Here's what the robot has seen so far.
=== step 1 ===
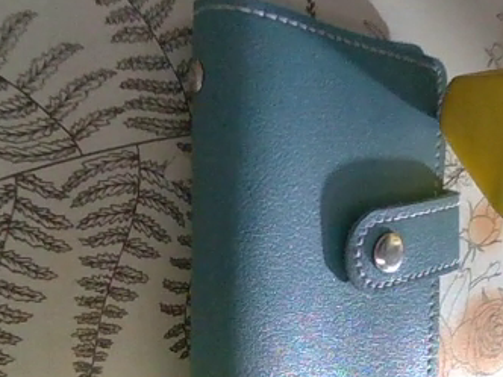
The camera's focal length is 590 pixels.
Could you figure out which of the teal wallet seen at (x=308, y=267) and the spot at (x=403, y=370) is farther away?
spot at (x=403, y=370)
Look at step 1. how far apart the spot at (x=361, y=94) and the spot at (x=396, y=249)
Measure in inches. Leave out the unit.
1.5
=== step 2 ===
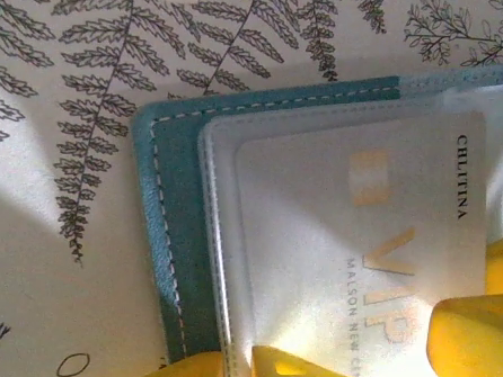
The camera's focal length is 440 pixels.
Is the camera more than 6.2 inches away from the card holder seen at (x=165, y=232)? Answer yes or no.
no
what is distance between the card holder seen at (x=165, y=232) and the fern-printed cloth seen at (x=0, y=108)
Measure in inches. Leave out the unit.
1.4
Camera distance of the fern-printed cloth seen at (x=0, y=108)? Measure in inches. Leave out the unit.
2.8
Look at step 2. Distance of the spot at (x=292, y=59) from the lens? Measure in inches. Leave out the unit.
3.8
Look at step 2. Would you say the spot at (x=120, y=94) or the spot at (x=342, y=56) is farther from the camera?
spot at (x=342, y=56)
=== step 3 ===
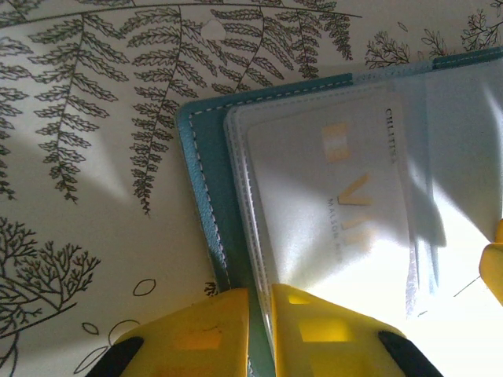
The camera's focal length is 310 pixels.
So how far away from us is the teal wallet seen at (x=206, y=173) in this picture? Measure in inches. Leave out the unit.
3.3
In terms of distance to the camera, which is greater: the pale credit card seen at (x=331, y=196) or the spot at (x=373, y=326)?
pale credit card seen at (x=331, y=196)
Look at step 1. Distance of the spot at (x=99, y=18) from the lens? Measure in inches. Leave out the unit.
5.0
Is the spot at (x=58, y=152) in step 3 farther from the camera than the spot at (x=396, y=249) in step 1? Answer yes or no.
no
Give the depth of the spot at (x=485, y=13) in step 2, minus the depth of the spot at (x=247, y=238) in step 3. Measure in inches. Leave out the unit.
1.3
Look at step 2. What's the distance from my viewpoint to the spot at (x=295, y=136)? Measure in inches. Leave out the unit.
3.5
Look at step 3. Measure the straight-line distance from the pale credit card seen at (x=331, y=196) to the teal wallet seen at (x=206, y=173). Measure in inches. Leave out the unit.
1.6
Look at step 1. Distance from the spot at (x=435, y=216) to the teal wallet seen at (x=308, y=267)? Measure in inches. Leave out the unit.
1.7
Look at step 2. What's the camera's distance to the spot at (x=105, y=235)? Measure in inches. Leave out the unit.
3.2
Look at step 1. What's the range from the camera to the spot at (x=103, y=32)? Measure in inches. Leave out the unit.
5.0
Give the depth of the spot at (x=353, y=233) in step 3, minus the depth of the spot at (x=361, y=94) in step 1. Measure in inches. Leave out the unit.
-1.4
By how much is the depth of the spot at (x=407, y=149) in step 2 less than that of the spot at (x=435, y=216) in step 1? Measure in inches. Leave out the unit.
2.1
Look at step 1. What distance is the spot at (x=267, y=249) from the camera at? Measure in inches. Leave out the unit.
4.9
